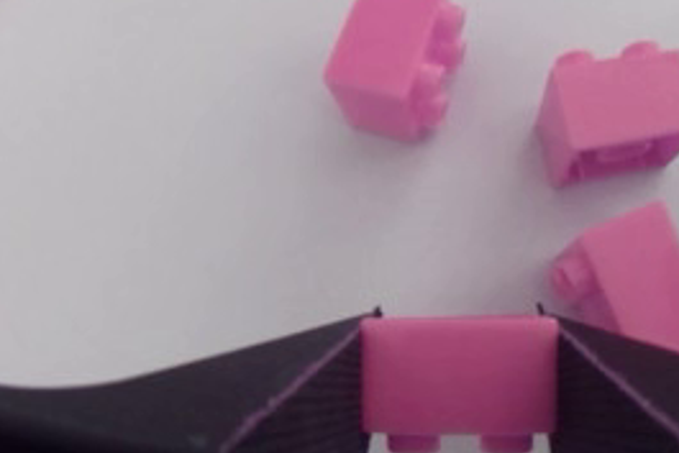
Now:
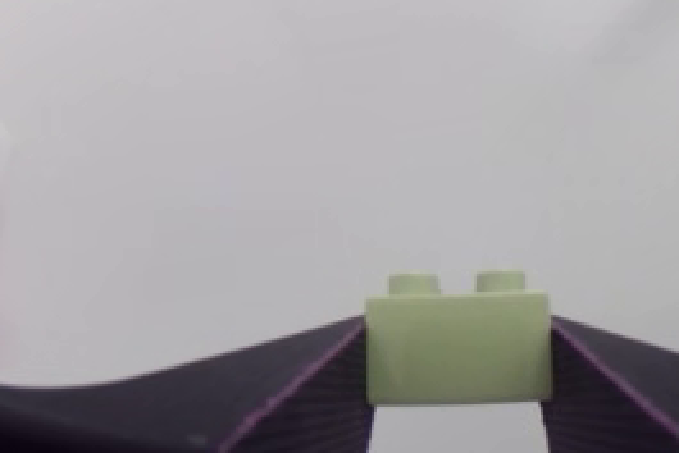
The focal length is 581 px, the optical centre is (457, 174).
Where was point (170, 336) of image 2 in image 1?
[229, 156]
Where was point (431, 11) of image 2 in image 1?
out of view
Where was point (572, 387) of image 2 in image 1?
on the gripper
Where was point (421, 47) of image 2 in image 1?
out of view
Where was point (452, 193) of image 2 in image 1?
out of view
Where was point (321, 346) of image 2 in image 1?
on the gripper
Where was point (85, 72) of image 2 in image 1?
out of view
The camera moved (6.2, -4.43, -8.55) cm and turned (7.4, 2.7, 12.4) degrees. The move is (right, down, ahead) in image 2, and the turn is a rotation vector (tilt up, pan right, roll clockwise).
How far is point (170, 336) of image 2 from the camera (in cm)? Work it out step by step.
In image 1: (229, 156)
Lens distortion: too large to triangulate
Estimated depth ≈ 22.9 cm
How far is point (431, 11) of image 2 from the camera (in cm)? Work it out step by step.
In image 1: out of view, so can't triangulate
Estimated depth ≈ 28.7 cm
